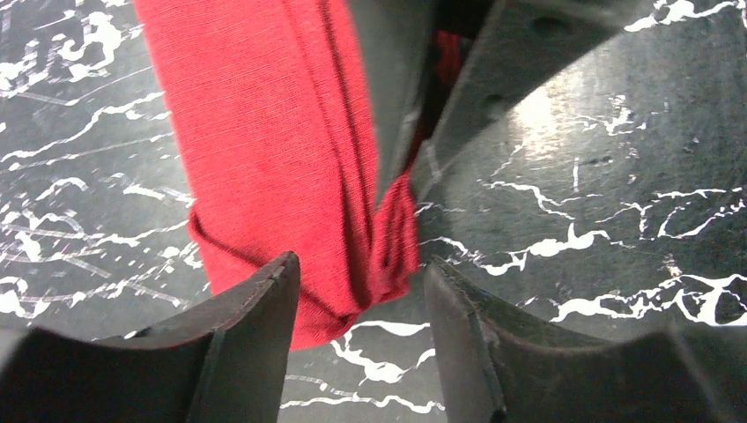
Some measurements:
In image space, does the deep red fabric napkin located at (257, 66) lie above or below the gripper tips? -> Above
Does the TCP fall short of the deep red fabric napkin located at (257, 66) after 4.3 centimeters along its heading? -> Yep
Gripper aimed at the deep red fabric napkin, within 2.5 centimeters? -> Nope
